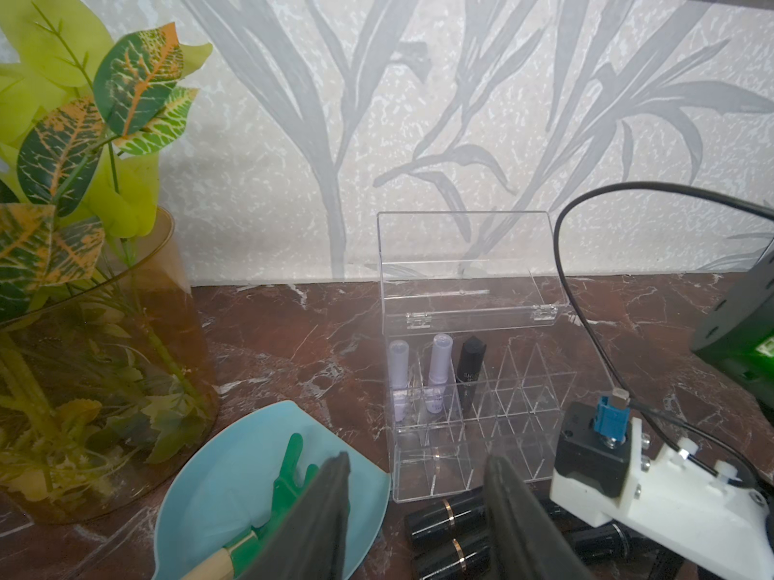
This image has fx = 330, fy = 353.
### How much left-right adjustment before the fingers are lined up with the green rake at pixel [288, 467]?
Maybe 100 millimetres to the left.

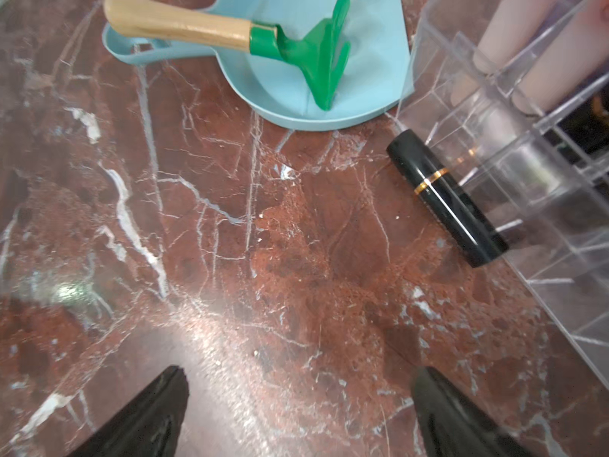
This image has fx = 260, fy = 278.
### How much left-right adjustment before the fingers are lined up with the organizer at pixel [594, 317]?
Maybe 148 millimetres to the right.

